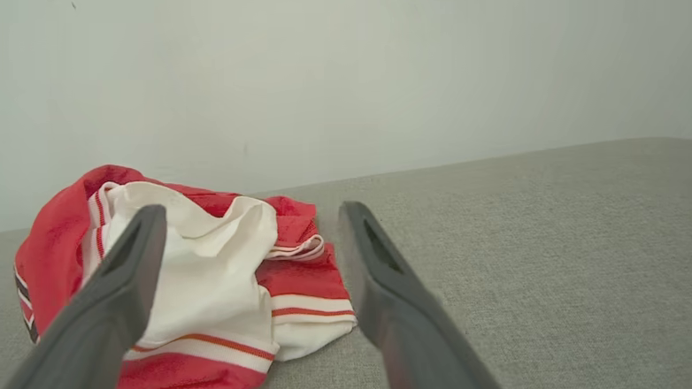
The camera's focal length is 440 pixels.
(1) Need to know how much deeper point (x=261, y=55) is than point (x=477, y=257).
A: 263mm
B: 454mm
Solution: A: 263mm
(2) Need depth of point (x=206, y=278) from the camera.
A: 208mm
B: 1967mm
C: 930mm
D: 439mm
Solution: A: 208mm
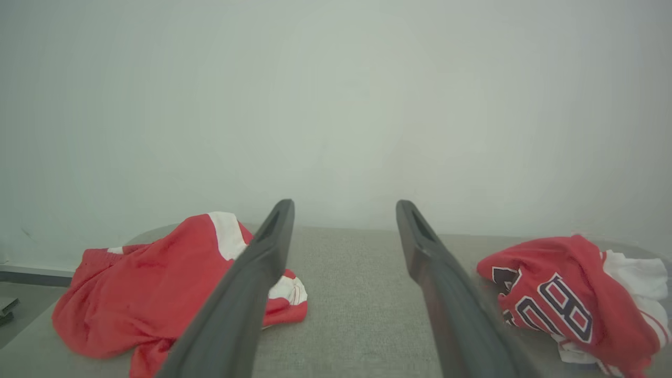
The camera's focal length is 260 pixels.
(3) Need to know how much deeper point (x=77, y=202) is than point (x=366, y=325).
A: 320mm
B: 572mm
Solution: A: 320mm
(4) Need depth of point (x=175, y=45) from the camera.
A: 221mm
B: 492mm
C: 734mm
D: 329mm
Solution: B: 492mm
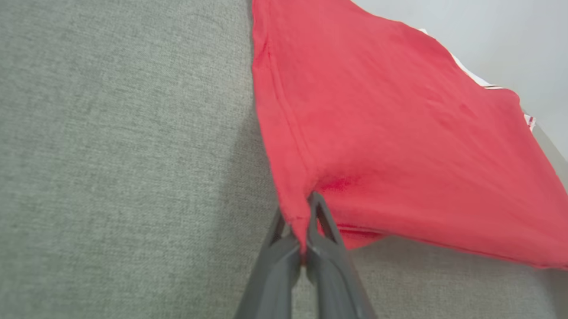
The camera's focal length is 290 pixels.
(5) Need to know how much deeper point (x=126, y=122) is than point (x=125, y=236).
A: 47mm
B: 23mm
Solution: B: 23mm
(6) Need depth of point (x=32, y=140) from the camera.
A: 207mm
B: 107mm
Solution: B: 107mm
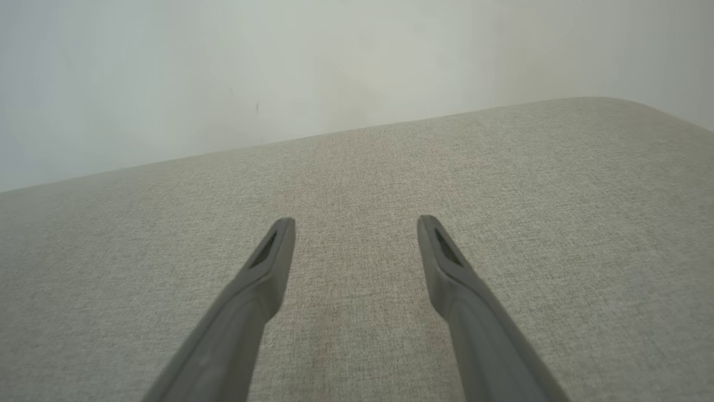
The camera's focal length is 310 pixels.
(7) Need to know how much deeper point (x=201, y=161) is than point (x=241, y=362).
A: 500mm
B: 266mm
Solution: B: 266mm
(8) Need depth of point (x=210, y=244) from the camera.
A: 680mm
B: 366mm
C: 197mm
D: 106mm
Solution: C: 197mm
